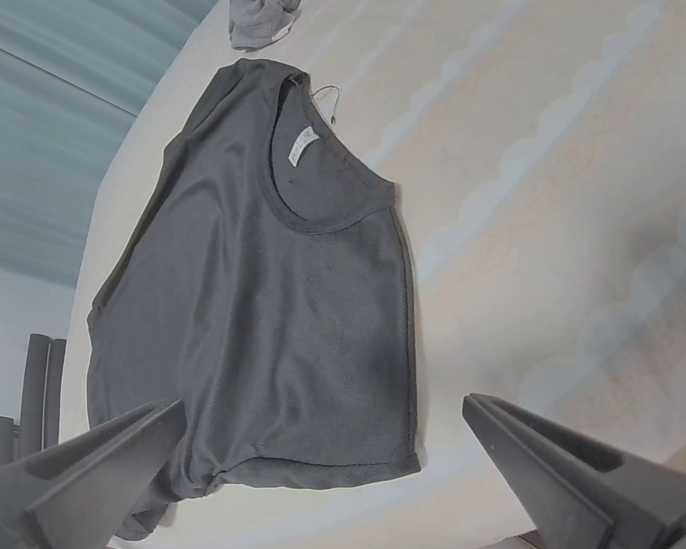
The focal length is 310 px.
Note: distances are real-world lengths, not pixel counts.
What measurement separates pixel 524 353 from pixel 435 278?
5.0 centimetres

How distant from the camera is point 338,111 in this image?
0.700 feet

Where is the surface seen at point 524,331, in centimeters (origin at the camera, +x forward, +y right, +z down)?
(11.3, 7.2, 2.3)

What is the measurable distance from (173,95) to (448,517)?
0.893 meters

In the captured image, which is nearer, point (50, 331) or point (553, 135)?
point (553, 135)

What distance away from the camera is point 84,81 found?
3.353 feet

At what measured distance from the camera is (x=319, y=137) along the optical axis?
21.6cm

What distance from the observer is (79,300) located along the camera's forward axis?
2.504 feet

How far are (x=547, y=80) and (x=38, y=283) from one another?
300.5 cm

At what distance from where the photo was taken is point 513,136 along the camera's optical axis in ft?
0.428

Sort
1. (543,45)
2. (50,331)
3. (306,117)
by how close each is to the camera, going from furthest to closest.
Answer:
(50,331), (306,117), (543,45)

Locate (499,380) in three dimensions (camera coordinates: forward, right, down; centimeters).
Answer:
(11.4, 6.2, 4.3)

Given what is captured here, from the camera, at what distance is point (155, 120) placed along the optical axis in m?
0.695

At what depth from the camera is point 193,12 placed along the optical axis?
3.370ft

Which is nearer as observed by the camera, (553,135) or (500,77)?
(553,135)

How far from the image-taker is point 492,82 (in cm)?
14.2

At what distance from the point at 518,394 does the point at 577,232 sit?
0.220 feet

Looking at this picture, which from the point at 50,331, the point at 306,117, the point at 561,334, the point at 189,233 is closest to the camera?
the point at 561,334

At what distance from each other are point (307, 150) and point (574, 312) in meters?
0.196

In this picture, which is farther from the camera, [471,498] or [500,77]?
[500,77]

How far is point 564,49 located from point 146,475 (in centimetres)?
24.8

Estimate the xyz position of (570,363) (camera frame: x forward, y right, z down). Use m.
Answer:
(0.100, 0.085, 0.034)

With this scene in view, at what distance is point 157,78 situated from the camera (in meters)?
1.195
